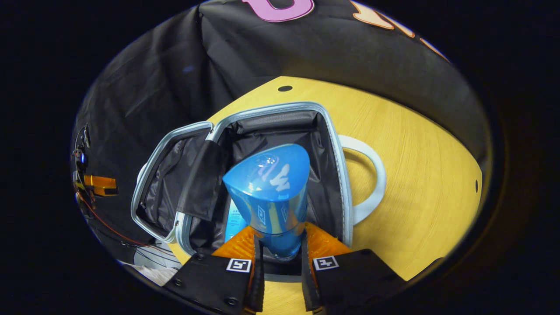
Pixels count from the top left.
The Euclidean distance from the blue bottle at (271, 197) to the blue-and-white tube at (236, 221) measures 7 inches.
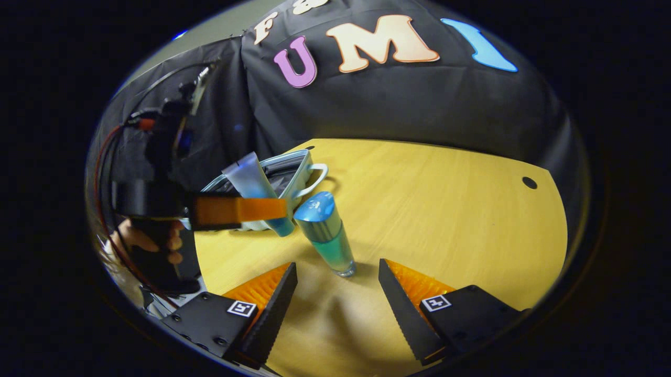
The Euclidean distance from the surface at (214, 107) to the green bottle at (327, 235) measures 49 inches.
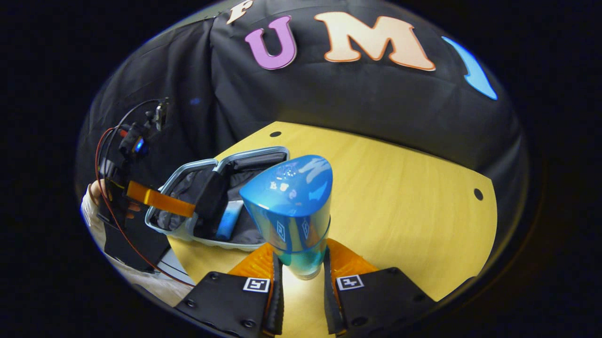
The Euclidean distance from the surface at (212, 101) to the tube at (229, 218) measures 38 inches.
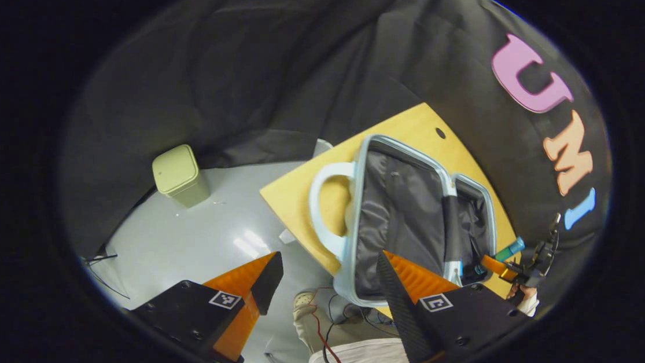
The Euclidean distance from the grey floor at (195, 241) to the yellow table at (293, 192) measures 33 inches.
